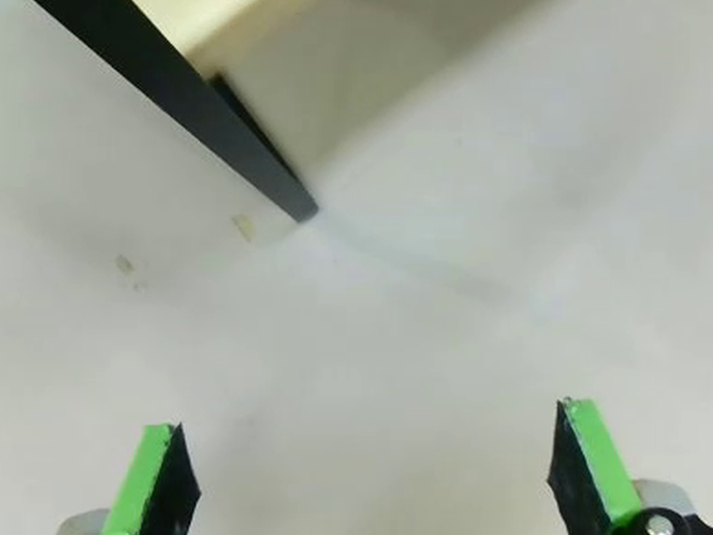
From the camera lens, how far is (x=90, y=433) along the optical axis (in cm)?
28.7

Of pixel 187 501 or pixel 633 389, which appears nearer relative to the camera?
pixel 187 501

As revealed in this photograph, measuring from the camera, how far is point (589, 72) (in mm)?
275

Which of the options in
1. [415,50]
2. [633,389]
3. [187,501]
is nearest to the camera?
[187,501]

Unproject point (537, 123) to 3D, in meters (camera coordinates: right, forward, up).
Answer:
(0.079, 0.276, 0.061)

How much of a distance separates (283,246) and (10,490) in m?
0.186

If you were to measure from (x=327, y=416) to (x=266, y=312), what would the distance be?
2.02 inches

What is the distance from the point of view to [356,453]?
0.274 m

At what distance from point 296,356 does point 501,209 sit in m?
0.106

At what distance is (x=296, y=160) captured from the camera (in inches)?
11.30

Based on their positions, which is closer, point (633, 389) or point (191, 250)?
point (633, 389)

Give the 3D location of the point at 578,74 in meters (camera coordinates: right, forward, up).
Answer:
(0.099, 0.276, 0.084)

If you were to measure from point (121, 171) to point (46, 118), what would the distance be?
0.055 m

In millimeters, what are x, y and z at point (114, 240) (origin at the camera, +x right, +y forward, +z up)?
(-111, 294, 12)

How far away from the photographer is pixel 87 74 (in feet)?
0.996

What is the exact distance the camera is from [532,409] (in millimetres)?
267

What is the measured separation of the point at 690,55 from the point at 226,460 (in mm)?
277

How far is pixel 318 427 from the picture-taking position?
27.6 centimetres

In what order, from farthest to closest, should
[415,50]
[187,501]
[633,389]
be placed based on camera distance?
[415,50], [633,389], [187,501]

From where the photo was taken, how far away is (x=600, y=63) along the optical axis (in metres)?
0.275

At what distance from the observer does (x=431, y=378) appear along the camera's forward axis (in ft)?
0.895

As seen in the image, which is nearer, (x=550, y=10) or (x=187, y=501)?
(x=187, y=501)

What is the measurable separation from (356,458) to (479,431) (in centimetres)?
5.2
